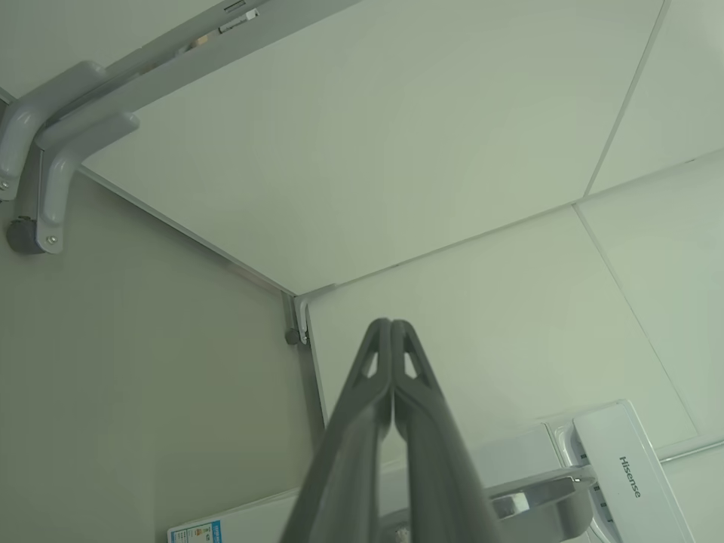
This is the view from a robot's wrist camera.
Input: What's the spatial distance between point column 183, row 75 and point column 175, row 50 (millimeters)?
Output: 37
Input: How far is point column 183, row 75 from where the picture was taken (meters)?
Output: 0.533
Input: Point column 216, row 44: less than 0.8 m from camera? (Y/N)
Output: Y
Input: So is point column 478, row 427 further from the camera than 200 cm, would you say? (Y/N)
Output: N
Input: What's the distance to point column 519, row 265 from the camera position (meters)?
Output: 1.077
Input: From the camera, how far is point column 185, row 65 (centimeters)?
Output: 52.3
